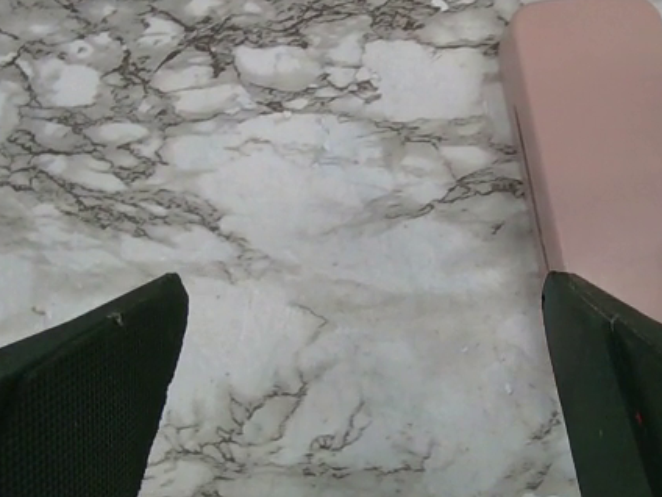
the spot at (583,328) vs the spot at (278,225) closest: The spot at (583,328)
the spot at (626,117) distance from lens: 9.3 in
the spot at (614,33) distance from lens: 9.6 in
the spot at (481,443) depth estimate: 9.6 in
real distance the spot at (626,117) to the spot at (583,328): 6.1 in
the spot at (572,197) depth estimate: 9.1 in
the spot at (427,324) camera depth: 10.0 in
